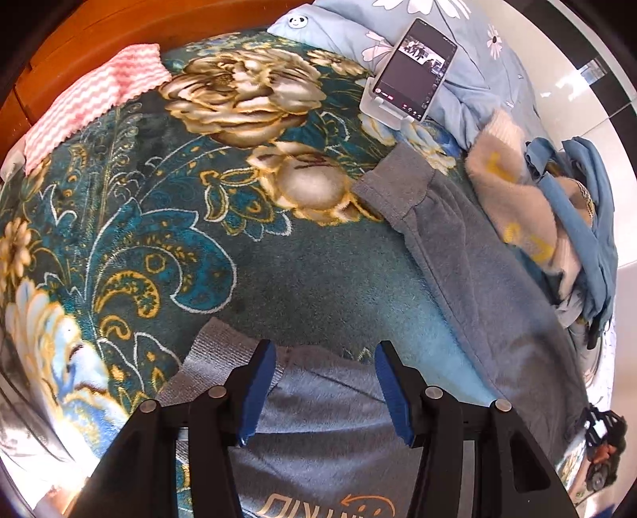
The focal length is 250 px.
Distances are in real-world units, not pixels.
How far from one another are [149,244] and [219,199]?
6.7 cm

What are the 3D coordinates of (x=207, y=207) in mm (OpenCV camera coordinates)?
(-92, -61, 176)

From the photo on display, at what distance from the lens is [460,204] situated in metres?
0.27

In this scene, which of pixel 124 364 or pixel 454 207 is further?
pixel 454 207

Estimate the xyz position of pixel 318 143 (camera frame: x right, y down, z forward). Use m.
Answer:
(-0.004, -0.144, 0.227)

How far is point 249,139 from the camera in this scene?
0.20 m

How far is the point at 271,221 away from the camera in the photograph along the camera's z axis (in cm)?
19.3

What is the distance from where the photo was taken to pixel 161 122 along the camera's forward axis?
16.9 centimetres

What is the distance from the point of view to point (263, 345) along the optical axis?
0.354 feet

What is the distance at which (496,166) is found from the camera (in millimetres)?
274

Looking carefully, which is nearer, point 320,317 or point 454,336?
point 320,317

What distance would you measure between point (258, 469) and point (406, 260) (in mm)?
217

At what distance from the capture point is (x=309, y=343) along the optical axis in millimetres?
179

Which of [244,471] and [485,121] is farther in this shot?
[485,121]

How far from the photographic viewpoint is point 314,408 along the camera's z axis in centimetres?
14.6

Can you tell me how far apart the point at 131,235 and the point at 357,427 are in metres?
0.23

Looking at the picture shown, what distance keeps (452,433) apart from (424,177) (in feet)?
0.82

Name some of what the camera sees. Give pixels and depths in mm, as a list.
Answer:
- grey sweater (490,279): 264 mm
- floral blanket (167,223): 161 mm
